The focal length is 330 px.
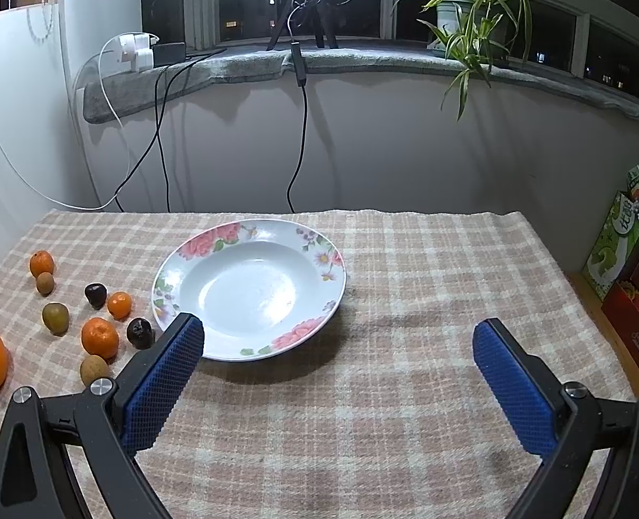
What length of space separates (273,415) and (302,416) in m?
0.021

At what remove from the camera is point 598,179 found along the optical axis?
1.613ft

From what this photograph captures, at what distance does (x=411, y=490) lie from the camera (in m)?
0.165

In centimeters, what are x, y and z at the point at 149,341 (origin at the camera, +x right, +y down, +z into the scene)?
(-15.4, 7.7, 26.1)

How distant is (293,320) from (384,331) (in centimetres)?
7.9

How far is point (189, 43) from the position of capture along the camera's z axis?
0.970 metres

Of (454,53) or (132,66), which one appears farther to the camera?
(132,66)

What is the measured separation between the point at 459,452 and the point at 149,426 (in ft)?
0.655

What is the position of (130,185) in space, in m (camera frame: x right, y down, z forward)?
(-0.402, -0.146, 0.591)

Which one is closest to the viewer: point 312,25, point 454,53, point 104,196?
point 454,53

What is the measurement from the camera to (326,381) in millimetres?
238

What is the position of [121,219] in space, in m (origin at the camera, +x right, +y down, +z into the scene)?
(-0.297, -0.052, 0.421)

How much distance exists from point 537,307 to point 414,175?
33.5 centimetres

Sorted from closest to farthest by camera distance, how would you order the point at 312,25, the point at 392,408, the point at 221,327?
the point at 392,408 → the point at 221,327 → the point at 312,25

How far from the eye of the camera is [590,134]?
1.427 feet

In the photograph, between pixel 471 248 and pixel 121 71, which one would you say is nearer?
pixel 471 248

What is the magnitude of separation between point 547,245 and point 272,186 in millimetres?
613

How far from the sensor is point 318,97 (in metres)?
0.467

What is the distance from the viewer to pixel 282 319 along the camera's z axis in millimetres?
281

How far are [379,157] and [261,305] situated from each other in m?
0.351

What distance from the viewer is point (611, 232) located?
20.66 inches

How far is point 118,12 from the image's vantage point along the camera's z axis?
0.501 metres

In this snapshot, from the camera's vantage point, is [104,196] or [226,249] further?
[104,196]
